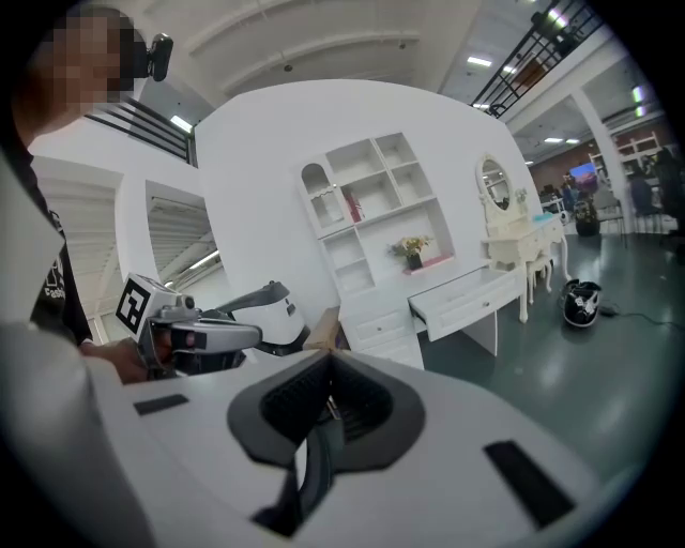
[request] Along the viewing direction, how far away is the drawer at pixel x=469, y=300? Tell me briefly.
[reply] The distance between the lens and the drawer at pixel x=469, y=300 is 22.9in.
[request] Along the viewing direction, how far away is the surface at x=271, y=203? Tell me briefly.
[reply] The distance between the lens and the surface at x=271, y=203 is 55.6in.
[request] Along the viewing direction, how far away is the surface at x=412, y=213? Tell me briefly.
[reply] The distance between the lens and the surface at x=412, y=213 is 52.2in.
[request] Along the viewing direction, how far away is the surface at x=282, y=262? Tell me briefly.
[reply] The distance between the lens and the surface at x=282, y=262 is 58.0in.
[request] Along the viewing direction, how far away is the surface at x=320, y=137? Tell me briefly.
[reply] The distance between the lens and the surface at x=320, y=137 is 50.8in.
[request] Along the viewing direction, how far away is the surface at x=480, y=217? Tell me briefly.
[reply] The distance between the lens and the surface at x=480, y=217 is 50.0in.
